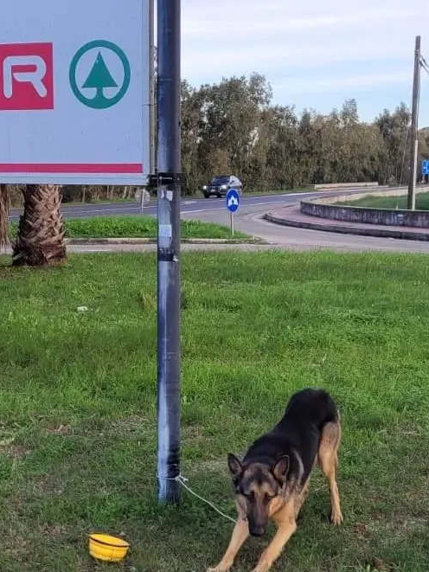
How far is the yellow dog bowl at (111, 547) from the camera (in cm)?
388.5
